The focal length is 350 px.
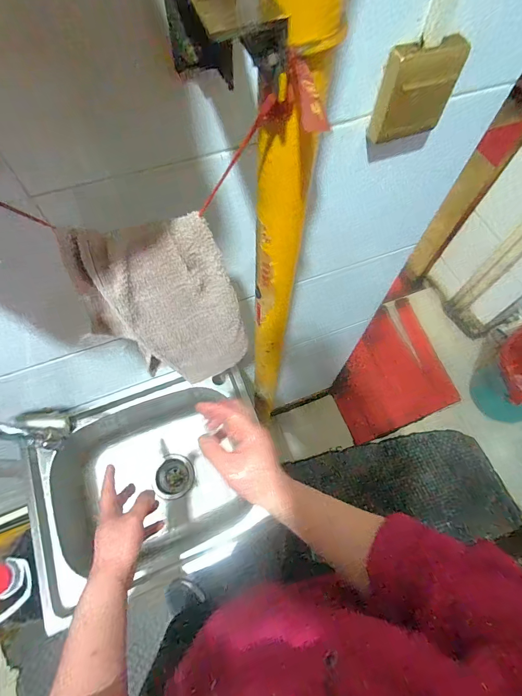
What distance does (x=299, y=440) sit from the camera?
5.020 feet

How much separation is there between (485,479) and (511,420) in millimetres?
300

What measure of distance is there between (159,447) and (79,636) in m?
0.537

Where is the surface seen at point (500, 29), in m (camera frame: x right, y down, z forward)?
(0.313, -0.416, 0.457)

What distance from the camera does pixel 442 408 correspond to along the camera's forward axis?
1.632 metres

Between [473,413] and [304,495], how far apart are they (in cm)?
152.6

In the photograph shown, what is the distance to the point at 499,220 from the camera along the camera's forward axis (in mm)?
1459

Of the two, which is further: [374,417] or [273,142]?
[374,417]

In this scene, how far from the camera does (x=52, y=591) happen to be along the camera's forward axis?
0.650 metres

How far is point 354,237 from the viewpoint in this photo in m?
0.795

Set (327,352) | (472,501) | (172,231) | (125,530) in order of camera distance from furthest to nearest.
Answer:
1. (472,501)
2. (327,352)
3. (125,530)
4. (172,231)

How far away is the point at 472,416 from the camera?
5.400 ft

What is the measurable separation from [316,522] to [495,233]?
1.597 meters

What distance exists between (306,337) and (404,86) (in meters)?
0.937

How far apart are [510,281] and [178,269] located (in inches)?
63.36

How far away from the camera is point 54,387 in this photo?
0.709m

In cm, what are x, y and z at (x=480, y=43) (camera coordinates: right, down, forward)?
(30.2, -42.0, 48.2)

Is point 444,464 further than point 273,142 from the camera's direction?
Yes

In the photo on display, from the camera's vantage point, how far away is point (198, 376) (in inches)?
20.32

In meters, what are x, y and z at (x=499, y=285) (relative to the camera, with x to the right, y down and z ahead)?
(1.038, -0.271, 1.519)

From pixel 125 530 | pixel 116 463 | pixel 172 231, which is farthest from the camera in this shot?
pixel 116 463

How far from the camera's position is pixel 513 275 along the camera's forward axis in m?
1.429

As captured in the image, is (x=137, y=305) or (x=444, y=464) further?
(x=444, y=464)
